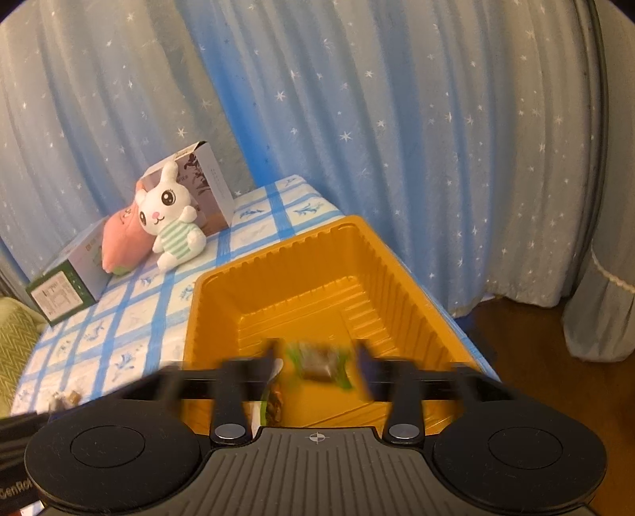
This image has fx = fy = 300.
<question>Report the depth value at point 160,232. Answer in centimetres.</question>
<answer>50 centimetres</answer>
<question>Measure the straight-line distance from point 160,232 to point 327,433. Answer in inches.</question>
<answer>22 inches</answer>
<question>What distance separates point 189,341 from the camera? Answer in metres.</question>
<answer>0.26 metres</answer>
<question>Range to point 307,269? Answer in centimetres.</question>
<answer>36 centimetres</answer>
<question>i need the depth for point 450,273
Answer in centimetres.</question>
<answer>101 centimetres</answer>
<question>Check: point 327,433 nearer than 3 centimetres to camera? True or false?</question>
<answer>false</answer>
